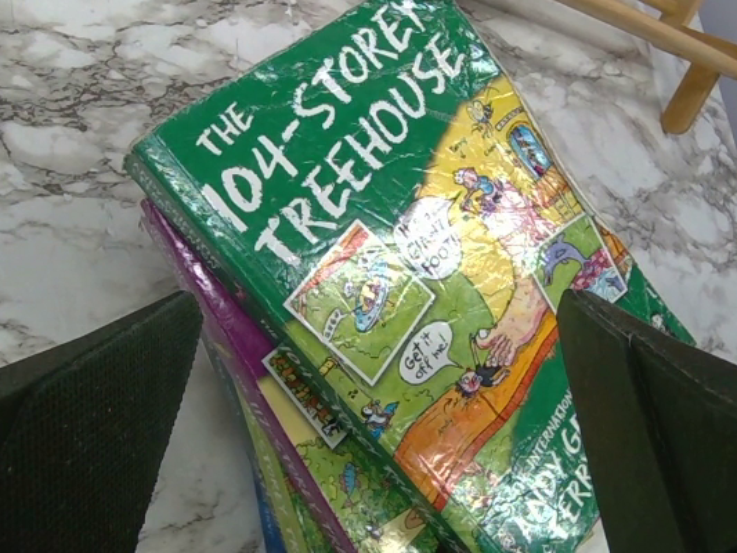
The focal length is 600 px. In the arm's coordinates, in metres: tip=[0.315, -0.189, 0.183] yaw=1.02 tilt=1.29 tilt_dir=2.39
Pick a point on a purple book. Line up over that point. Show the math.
Purple book: pixel (369, 521)
Going straight down, the gripper lands at: (302, 327)
Error right in the picture ≈ 0.040 m
Error up in the picture ≈ -0.058 m
Picture right, in the arm's axes = (cos(yaw), sin(yaw)) = (cos(1.02), sin(1.02)) = (0.523, 0.852)
Picture up, in the arm's axes = (-sin(yaw), cos(yaw)) = (-0.852, 0.523)
Move = error right × picture right + error up × picture up = 0.040 × (0.523, 0.852) + (-0.058) × (-0.852, 0.523) = (0.070, 0.004) m
New position = tip + move = (0.315, -0.189) + (0.070, 0.004) = (0.385, -0.185) m
Length of the move = √(0.070² + 0.004²) = 0.070 m
Lined up before the move (within 0.02 m)? 0.070 ≥ 0.02, so no
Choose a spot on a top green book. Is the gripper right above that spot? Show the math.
Top green book: pixel (358, 180)
Going straight down, the gripper lands at: (302, 327)
Error right in the picture ≈ 0.015 m
Error up in the picture ≈ 0.050 m
Picture right, in the arm's axes = (cos(yaw), sin(yaw)) = (cos(1.02), sin(1.02)) = (0.523, 0.852)
Picture up, in the arm's axes = (-sin(yaw), cos(yaw)) = (-0.852, 0.523)
Move = error right × picture right + error up × picture up = 0.015 × (0.523, 0.852) + 0.050 × (-0.852, 0.523) = (-0.035, 0.039) m
New position = tip + move = (0.315, -0.189) + (-0.035, 0.039) = (0.280, -0.150) m
Length of the move = √((-0.035)² + 0.039²) = 0.052 m
Lined up (within 0.02 m)? 0.052 ≥ 0.02, so no
